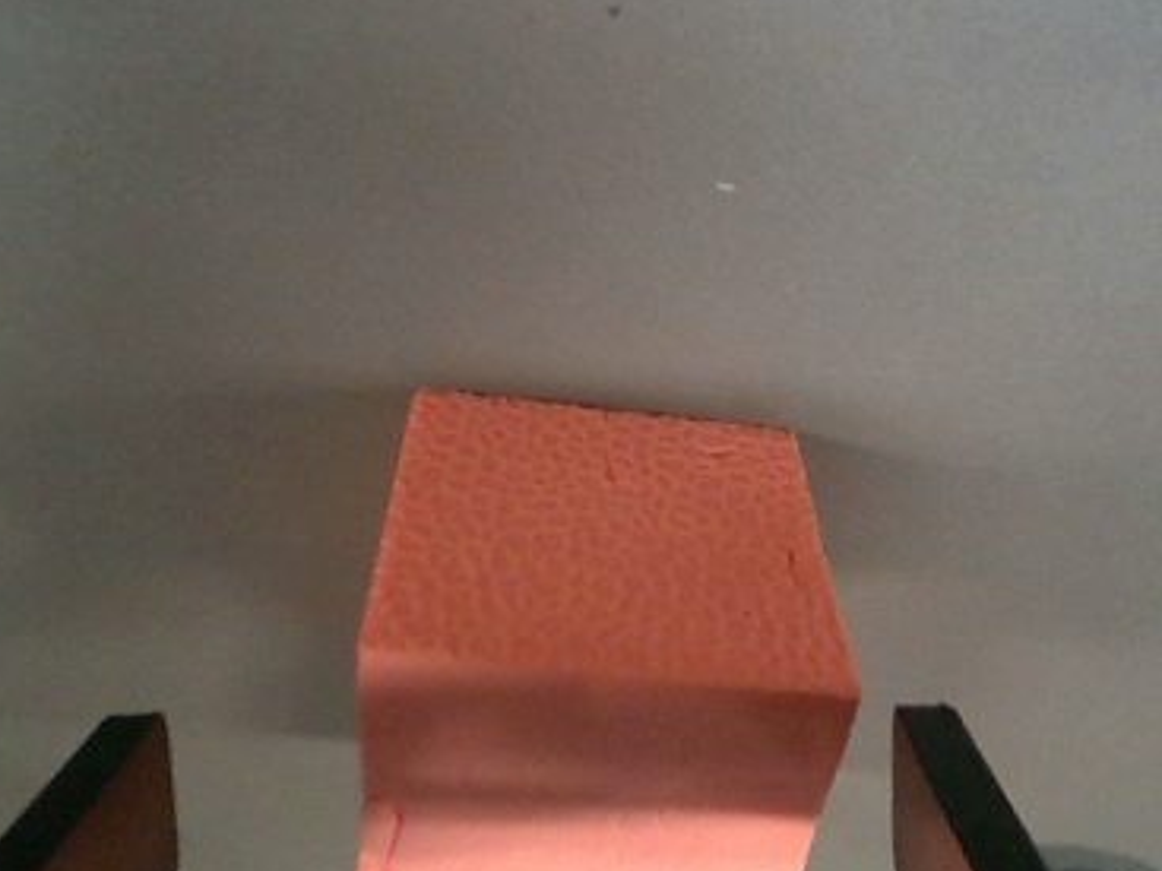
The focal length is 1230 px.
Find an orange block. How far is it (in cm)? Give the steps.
Position in the image: (612, 685)
Edges: (362, 695), (845, 732)
Size in the image = √((845 − 362)² + (732 − 695)²) = 484 px
Physical size ≈ 5.5 cm
Depth = focal length × physical size ÷ size in the image = 1230 × 5.5 ÷ 484 = 14.0 cm
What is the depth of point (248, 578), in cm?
20.3
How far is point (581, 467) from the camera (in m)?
0.17
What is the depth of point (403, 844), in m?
0.15
